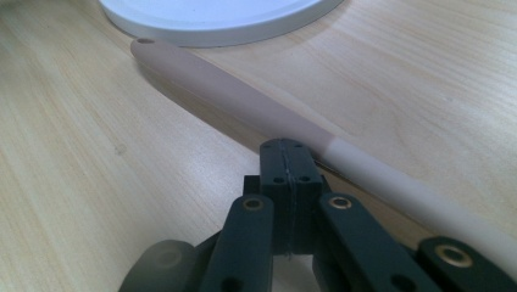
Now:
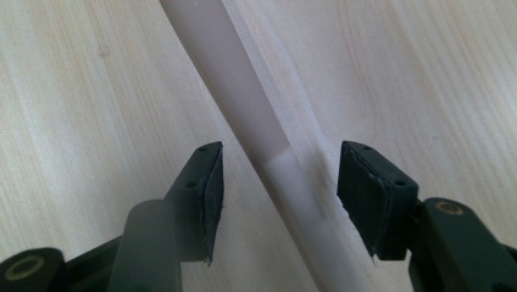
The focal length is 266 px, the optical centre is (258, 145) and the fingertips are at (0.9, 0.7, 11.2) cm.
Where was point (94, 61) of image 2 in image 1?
[113, 160]
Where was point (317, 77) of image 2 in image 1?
[317, 95]
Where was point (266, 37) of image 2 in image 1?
[259, 85]
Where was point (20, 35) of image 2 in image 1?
[39, 167]
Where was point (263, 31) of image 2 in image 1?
[254, 83]
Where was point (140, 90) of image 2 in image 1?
[164, 168]
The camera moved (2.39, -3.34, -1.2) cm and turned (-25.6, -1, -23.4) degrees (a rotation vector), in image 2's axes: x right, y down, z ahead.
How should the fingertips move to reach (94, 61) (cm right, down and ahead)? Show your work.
Same point in image 1: (113, 160)
Lens distortion: small
With the camera's turn undone = (113, 160) rotated by (25.6, 1, 23.4) degrees = (133, -29)
Disparity in y = -29 − 61 = -90 px
Pixels from centre = -29 − 145 = -174 px
Depth = (focal length × move down − pixels from centre × move ahead) / disparity = (266 × (-3.34) − (-174) × (-1.2)) / (-90) = (-888.44 − 208.8) / (-90) = -1097.24 / (-90) = 12.2 cm
Right of the camera = (x − centre x) × depth / focal length = (94 − 258) × 12.2 / 266 = -7.5 cm
Down from the camera = (y − centre y) × depth / focal length = (61 − 145) × 12.2 / 266 = -3.9 cm
Offset = (right, down, depth) − fingertips = (-7.5, -3.9, 12.2) − (0.9, 0.7, 11.2) = (-8.4, -4.6, 1.0) cm
Is that point where the fingertips would close? no
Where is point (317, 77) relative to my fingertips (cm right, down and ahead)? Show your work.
Same point in image 1: (317, 95)
Lens distortion: small
With the camera's turn undone = (317, 95) rotated by (25.6, 1, 23.4) degrees = (378, -9)
Disparity in y = -9 − 77 = -86 px
Pixels from centre = -9 − 145 = -154 px
Depth = (focal length × move down − pixels from centre × move ahead) / disparity = (266 × (-3.34) − (-154) × (-1.2)) / (-86) = (-888.44 − 184.8) / (-86) = -1073.24 / (-86) = 12.5 cm
Right of the camera = (x − centre x) × depth / focal length = (317 − 258) × 12.5 / 266 = 2.8 cm
Down from the camera = (y − centre y) × depth / focal length = (77 − 145) × 12.5 / 266 = -3.2 cm
Offset = (right, down, depth) − fingertips = (2.8, -3.2, 12.5) − (0.9, 0.7, 11.2) = (1.9, -3.9, 1.3) cm
Is that point where the fingertips would close? no
